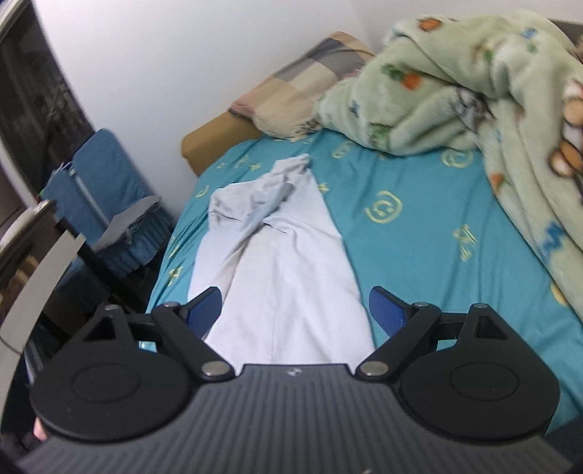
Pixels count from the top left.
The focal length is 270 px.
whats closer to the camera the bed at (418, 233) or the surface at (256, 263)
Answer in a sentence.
The bed at (418, 233) is closer to the camera.
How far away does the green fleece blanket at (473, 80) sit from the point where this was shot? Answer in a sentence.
I'd say 14.1 inches.
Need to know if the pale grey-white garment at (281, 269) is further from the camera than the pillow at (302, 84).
no
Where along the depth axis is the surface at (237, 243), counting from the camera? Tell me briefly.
Looks like 20.8 inches.
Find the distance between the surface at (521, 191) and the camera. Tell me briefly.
10.3 inches, roughly.
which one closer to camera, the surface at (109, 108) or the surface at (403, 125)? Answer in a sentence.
It's the surface at (403, 125).
